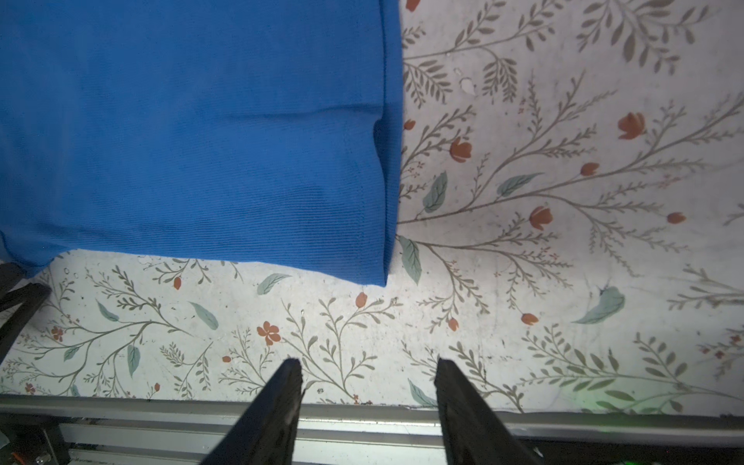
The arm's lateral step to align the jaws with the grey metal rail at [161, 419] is 19.2 cm to the left.
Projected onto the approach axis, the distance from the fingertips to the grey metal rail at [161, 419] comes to 8.0 cm.
